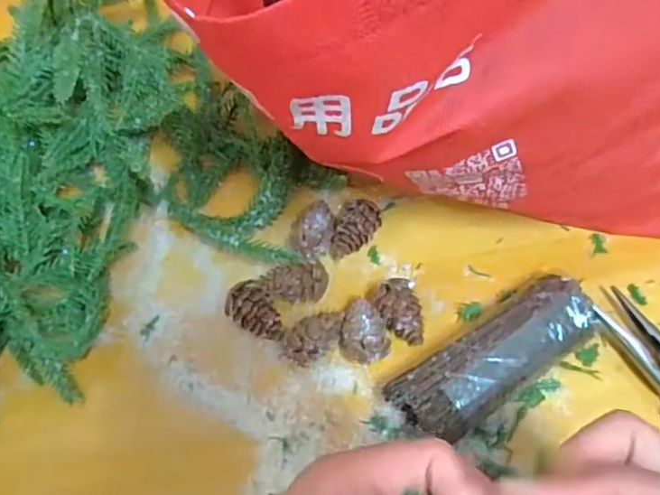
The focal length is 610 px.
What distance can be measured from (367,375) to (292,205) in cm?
11.1

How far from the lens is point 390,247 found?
0.349 metres

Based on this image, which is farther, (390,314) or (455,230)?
(455,230)

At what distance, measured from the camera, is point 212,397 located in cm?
31.4

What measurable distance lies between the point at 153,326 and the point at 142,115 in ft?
0.406

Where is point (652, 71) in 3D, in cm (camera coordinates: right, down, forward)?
(13.9, -7.5, 25.9)

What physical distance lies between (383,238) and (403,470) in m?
0.175

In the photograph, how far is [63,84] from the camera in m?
0.336

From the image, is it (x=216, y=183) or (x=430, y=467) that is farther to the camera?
(x=216, y=183)

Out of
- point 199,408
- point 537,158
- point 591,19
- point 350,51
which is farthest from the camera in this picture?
point 199,408

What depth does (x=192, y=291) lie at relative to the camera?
34.7 cm

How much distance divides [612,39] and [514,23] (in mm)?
53

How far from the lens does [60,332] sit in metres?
0.318

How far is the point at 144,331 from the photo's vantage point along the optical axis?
13.17 inches

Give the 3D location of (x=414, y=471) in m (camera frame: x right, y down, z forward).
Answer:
(0.027, 0.071, 0.194)

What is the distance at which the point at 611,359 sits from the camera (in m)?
0.308

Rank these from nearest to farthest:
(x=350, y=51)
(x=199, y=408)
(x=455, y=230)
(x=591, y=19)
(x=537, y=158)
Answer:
(x=350, y=51) → (x=591, y=19) → (x=537, y=158) → (x=199, y=408) → (x=455, y=230)

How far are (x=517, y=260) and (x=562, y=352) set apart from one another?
2.44 inches

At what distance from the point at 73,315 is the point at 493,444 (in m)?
0.220

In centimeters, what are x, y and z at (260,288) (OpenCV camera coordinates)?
(-3.6, 2.2, 32.4)

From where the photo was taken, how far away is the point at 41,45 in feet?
1.157

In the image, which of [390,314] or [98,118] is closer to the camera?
[390,314]

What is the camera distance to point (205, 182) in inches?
14.80
